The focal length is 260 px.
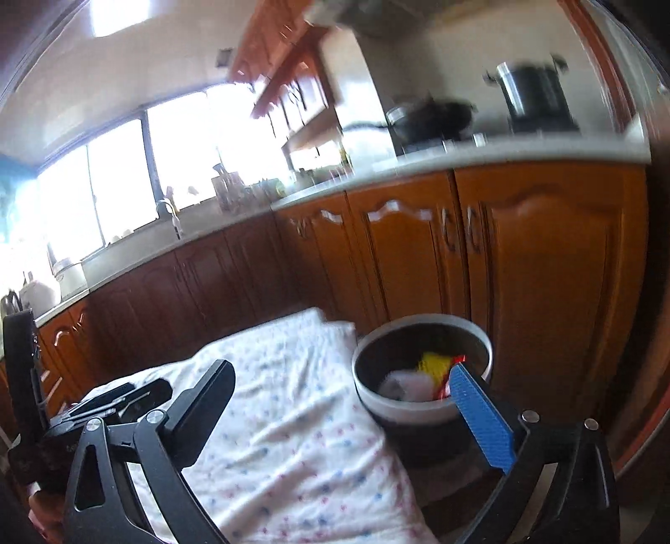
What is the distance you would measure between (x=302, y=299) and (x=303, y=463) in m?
1.63

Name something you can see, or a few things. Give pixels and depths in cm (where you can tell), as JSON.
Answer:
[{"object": "yellow net", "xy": [433, 362]}, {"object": "bin", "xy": [377, 404], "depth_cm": 28.2}, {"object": "white foam net", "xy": [404, 383]}]

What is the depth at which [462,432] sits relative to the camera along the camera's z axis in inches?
10.55

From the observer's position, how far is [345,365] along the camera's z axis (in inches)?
15.93

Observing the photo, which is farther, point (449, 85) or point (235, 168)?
point (235, 168)

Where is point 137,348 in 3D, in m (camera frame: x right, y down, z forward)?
(-1.348, 0.406, 1.288)

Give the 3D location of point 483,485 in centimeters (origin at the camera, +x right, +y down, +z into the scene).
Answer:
(24.8, 34.3, 29.6)

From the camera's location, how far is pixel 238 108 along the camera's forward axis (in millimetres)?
1893

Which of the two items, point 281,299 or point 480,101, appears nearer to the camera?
point 480,101

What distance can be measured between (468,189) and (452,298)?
0.31 metres

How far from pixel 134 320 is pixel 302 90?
178.4 cm

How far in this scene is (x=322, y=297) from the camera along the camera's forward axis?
1499 mm

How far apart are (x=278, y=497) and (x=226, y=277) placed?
5.065 feet

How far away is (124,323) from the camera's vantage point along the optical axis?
1.23 metres

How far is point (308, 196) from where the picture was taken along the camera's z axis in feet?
3.65

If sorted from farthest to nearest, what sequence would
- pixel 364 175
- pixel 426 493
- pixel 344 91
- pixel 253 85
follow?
1. pixel 253 85
2. pixel 344 91
3. pixel 364 175
4. pixel 426 493

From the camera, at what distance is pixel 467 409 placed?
0.283 ft

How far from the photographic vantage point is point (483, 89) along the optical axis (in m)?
0.70
